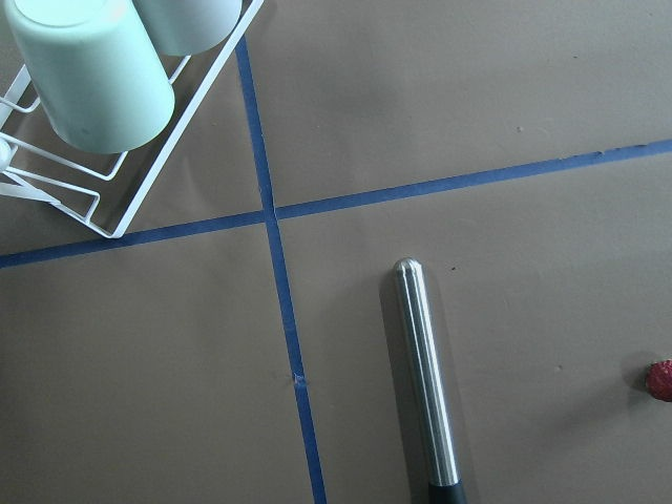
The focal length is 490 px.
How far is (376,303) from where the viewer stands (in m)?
0.387

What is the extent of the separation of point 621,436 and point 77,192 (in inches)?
18.57

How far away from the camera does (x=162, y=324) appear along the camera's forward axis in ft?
1.273

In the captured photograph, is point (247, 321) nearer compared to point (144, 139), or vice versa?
point (144, 139)

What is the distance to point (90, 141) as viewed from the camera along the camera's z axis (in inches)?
11.23

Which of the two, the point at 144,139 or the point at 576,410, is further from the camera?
the point at 576,410

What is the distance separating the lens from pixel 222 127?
38.6 centimetres

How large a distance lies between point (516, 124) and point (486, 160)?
0.119 ft

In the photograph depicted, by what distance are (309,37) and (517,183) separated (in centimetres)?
20.0

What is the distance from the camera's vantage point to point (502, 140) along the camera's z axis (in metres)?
0.384

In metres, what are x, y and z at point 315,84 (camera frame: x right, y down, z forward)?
(-0.017, -0.134, 0.385)

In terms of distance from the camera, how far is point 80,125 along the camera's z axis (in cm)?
27.4

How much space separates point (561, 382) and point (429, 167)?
0.199 meters

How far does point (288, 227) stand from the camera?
1.269 feet

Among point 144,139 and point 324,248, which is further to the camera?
point 324,248

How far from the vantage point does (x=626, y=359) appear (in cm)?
38.5

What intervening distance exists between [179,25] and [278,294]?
0.200 metres

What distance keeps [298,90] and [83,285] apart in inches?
9.06

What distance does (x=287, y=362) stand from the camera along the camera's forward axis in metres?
0.388

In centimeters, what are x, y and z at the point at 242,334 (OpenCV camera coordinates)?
(-7.5, 6.3, 38.8)

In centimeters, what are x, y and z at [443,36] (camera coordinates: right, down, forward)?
(8.4, -17.2, 38.4)
